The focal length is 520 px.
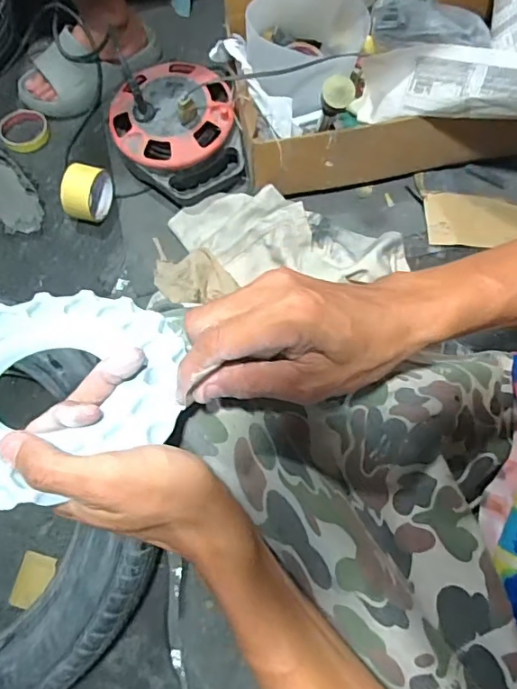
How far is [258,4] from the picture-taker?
76.7 centimetres

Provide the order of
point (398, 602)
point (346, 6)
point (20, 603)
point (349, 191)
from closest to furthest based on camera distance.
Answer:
point (398, 602) < point (20, 603) < point (346, 6) < point (349, 191)

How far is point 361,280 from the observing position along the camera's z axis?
76.7 centimetres

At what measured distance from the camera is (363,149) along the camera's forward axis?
2.630 feet

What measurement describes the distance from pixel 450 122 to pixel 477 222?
0.17 m

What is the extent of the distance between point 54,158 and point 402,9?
2.030 ft

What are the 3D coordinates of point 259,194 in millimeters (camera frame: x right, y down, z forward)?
(1, -237, 818)

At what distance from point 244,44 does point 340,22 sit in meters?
0.17

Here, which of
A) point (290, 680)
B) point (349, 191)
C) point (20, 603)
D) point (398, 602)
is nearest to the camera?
point (290, 680)

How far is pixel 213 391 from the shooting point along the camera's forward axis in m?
0.29

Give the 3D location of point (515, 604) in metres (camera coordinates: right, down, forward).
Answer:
(0.167, 0.169, 0.346)

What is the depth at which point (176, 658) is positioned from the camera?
2.244 feet

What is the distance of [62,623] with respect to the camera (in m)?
0.54

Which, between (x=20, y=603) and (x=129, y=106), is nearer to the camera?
(x=20, y=603)

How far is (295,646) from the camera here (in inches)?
10.04

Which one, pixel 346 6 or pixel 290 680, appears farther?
pixel 346 6

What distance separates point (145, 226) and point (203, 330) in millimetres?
630

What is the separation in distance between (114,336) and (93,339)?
0.049 ft

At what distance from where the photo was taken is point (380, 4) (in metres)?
0.74

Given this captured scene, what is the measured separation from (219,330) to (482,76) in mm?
613

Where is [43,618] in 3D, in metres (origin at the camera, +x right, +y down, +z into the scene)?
(-0.229, 0.291, 0.550)

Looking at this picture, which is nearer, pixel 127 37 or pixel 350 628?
pixel 350 628

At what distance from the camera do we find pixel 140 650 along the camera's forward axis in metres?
0.68
